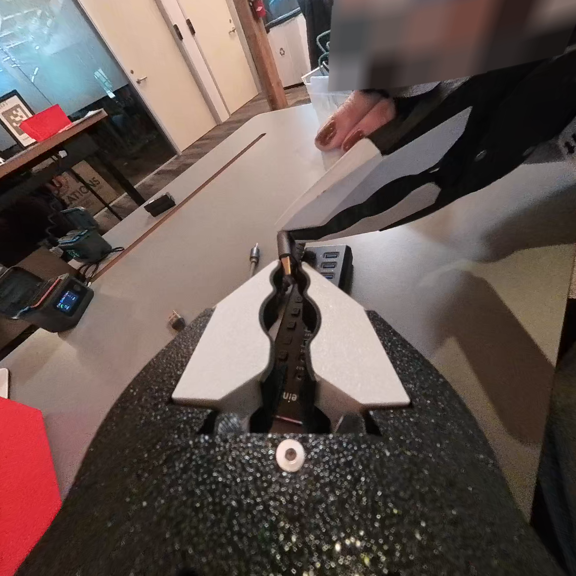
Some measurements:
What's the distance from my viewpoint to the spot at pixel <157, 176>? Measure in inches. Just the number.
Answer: 134.4
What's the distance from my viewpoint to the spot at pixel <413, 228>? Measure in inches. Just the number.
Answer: 10.2
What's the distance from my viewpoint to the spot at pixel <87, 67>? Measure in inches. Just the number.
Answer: 109.7
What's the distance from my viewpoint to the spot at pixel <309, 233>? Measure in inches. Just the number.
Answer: 5.7
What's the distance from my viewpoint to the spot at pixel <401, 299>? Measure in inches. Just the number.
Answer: 8.4
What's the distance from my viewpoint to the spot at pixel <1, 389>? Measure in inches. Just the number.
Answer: 12.7
